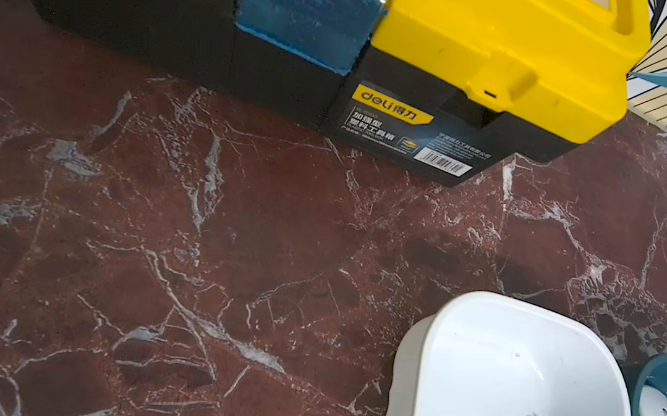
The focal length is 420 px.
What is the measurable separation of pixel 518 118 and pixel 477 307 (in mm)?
119

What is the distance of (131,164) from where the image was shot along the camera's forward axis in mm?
284

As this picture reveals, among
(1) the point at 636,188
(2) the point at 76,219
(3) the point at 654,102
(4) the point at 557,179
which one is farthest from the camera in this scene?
(3) the point at 654,102

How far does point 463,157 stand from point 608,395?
0.188 metres

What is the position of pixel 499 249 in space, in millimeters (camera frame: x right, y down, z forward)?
(146, 34, 356)

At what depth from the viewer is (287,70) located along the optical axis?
26.3cm

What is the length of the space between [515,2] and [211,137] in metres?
0.213

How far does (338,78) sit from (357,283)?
138mm

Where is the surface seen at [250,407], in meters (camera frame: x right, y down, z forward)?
(-0.051, 0.117, 0.264)

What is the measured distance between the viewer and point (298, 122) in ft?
1.068

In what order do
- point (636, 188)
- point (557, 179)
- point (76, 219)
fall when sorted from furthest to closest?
point (636, 188), point (557, 179), point (76, 219)

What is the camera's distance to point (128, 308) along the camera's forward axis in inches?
10.22

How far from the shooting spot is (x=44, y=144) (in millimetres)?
272

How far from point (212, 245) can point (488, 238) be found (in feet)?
0.744

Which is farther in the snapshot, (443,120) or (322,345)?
(322,345)

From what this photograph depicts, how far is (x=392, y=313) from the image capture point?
0.309m

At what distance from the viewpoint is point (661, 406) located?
333 millimetres

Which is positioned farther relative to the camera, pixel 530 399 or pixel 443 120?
pixel 530 399

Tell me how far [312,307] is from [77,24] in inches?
9.20

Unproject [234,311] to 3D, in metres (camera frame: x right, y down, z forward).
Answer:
(-0.064, 0.064, 0.277)

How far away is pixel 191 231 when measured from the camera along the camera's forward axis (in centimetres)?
28.3

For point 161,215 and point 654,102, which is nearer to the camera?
point 161,215

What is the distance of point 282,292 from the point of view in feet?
0.950
